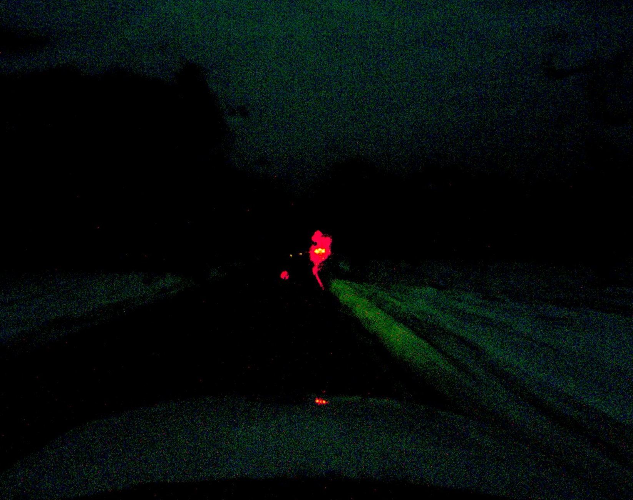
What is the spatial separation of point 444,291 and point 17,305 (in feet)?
60.0

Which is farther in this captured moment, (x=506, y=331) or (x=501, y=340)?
(x=506, y=331)

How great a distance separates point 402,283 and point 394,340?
1403 centimetres

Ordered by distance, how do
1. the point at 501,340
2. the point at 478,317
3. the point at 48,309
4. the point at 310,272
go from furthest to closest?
1. the point at 310,272
2. the point at 48,309
3. the point at 478,317
4. the point at 501,340

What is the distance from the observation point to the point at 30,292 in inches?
748

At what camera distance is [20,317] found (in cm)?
1211

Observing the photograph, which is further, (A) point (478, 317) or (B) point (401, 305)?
(B) point (401, 305)

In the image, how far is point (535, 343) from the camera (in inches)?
324

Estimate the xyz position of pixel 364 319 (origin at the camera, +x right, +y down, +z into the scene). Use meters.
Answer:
(1.05, 1.56, 8.56)

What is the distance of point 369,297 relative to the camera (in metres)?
12.4

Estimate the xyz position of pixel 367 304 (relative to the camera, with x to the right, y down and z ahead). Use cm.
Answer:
(138, 153, 1068)

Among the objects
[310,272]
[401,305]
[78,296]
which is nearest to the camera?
[401,305]

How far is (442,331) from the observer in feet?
27.1

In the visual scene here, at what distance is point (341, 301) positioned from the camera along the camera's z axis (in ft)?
38.4

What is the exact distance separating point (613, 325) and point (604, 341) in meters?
1.96

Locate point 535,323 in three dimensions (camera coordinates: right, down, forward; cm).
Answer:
(558, 189, 1040)

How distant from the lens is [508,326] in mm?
10003

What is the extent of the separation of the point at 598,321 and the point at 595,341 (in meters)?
2.23

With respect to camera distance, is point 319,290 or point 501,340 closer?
point 501,340

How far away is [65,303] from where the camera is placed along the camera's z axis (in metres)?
15.2

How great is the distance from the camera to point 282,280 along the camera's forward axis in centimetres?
1939

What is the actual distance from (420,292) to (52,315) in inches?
580

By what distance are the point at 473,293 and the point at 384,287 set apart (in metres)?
4.08
